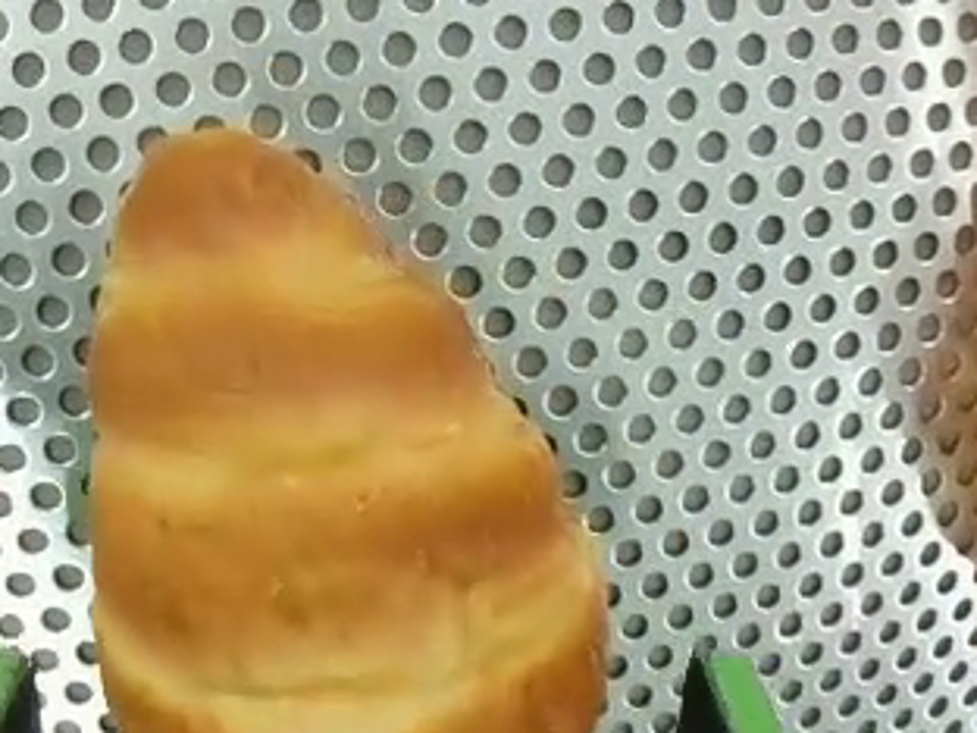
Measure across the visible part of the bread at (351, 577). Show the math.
Actual size ≈ 6.4 cm
Edges: (98, 577), (599, 577)
Size in pixels = 599 − 98 = 501 px
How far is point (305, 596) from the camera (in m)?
0.128
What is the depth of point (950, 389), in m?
0.177
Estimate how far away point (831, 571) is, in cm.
18.4
